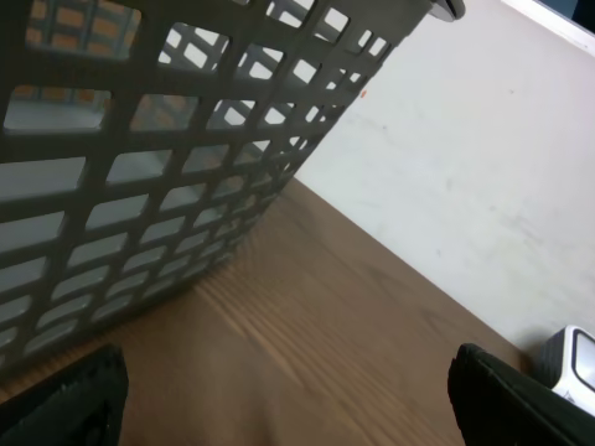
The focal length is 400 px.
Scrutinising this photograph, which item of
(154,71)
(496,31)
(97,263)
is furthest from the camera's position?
(496,31)

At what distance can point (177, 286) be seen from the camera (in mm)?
292

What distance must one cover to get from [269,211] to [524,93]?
35.8cm

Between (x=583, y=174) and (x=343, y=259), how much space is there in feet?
1.054

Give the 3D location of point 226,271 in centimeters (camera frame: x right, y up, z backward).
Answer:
(-6.9, -4.7, -38.7)

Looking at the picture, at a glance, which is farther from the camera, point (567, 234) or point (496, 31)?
point (567, 234)

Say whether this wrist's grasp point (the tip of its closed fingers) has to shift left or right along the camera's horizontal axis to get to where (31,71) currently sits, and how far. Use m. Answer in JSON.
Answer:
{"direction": "left", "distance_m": 0.055}

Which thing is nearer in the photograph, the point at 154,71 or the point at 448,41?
the point at 154,71

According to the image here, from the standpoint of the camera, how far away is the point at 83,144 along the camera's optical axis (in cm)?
11.3

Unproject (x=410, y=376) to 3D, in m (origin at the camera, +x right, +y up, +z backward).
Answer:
(0.116, -0.158, -0.417)

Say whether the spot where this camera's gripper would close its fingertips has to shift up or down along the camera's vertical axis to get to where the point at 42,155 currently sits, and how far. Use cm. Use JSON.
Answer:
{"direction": "up", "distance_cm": 5.2}

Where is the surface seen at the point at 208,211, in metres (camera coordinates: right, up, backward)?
(-0.049, 0.006, -0.219)

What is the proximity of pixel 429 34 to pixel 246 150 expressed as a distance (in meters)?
0.450

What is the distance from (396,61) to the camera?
56.0 centimetres

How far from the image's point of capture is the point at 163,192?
16.6 centimetres

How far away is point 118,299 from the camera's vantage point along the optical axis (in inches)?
8.73

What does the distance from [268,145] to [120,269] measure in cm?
9.7

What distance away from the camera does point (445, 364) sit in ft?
1.534

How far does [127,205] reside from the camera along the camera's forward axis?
0.154m

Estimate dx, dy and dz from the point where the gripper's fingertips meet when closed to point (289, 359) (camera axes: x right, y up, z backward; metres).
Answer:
(-0.003, -0.083, -0.247)

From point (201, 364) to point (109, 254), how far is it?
151 millimetres

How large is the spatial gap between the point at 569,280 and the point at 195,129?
1.935 ft

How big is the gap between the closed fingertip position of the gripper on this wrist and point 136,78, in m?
0.086

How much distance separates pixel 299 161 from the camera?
0.274 metres

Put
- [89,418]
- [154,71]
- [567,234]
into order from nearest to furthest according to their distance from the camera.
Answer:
1. [89,418]
2. [154,71]
3. [567,234]

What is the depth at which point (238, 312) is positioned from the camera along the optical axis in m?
0.353

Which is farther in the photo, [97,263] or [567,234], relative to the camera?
[567,234]
